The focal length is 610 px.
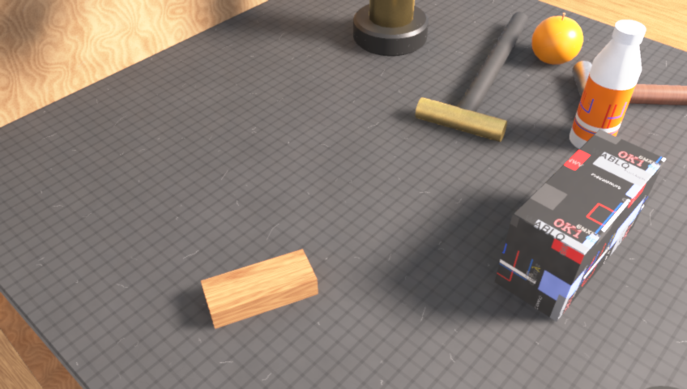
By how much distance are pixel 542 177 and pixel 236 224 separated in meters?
0.351

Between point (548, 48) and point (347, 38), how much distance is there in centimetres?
29.1

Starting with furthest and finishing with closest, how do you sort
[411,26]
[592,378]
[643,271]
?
[411,26], [643,271], [592,378]

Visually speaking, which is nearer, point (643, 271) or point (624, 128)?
point (643, 271)

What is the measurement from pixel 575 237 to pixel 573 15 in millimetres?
593

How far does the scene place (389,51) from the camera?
0.878 meters

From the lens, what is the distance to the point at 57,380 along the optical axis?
1.070 m

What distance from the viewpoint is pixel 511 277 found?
22.42 inches

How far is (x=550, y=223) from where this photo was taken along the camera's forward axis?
0.516m

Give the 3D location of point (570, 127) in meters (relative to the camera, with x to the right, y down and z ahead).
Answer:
(0.286, -0.084, 0.765)

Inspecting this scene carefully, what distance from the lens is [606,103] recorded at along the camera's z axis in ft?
2.230

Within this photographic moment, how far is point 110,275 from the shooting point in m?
0.601

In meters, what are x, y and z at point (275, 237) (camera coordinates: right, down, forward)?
(-0.072, 0.045, 0.635)

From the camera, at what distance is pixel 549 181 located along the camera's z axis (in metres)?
0.553

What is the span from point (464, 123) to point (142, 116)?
1.349ft

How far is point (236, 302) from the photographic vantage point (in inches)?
21.61

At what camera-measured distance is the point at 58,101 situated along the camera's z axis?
0.813 meters

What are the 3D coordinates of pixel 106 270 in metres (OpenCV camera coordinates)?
(-0.236, 0.076, 0.606)

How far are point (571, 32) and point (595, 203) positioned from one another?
14.93 inches

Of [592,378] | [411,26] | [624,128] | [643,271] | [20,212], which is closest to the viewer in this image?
[592,378]

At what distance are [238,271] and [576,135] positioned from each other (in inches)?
17.11

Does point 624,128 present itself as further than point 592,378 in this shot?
Yes
